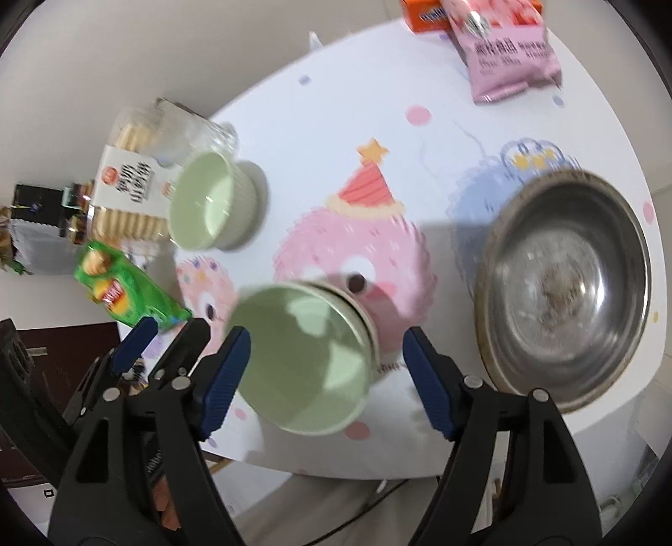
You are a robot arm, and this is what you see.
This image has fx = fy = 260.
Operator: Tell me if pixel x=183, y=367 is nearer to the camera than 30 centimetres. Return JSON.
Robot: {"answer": true}
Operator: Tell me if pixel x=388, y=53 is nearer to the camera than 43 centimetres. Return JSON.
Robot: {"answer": true}
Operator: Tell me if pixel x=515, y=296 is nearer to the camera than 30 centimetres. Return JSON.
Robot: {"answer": true}
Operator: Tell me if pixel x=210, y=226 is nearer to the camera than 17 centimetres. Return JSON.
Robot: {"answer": false}
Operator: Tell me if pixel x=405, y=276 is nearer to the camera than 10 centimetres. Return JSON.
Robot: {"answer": false}
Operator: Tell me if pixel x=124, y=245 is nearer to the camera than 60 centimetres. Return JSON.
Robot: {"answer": true}
